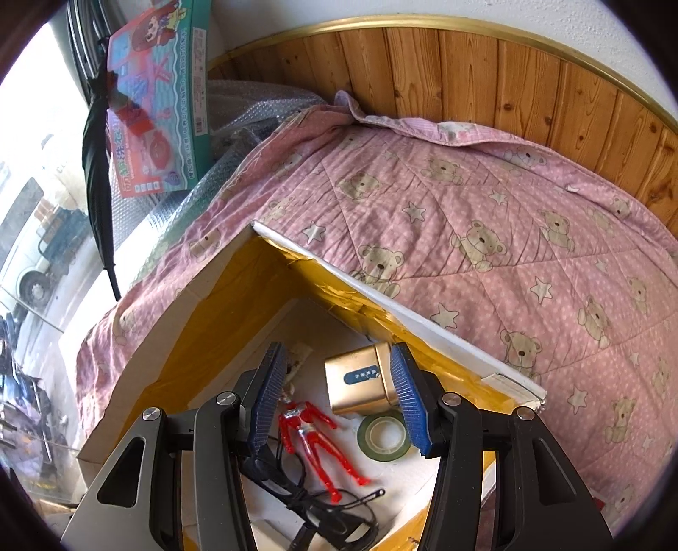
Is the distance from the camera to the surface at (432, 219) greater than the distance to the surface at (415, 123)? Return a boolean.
False
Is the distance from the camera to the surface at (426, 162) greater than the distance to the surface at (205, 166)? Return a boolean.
False
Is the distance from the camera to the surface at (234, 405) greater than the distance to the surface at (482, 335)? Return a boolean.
False
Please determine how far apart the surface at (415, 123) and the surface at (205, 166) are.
41.9 cm
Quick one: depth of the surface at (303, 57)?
39.7 cm
